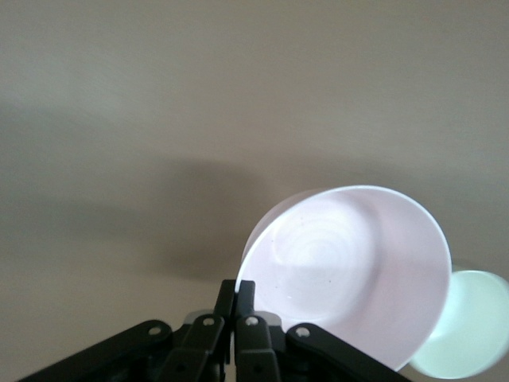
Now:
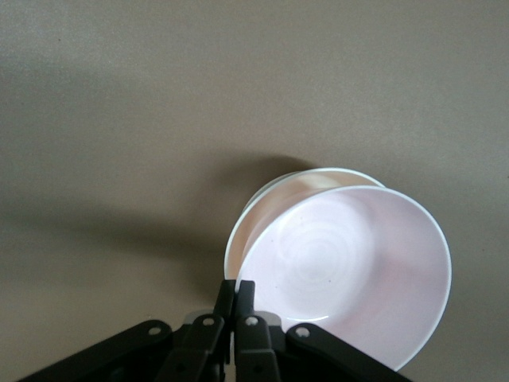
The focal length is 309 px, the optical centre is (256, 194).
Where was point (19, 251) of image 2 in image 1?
hidden
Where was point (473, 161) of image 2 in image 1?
out of view
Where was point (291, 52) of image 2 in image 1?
[413, 197]
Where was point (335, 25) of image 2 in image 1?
[438, 177]
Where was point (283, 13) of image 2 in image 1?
[407, 177]
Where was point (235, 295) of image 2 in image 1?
on the gripper
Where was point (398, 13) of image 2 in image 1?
[476, 165]
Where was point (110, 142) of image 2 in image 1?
hidden
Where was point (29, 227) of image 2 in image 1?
hidden
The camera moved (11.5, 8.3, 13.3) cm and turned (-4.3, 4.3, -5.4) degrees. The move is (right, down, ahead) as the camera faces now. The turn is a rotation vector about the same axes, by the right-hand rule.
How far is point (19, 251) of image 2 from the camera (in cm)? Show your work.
Same point in image 1: hidden, so can't triangulate
Depth ~ 20.0 cm
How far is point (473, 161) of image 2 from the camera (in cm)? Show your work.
Same point in image 1: out of view, so can't triangulate
Depth ~ 23.5 cm
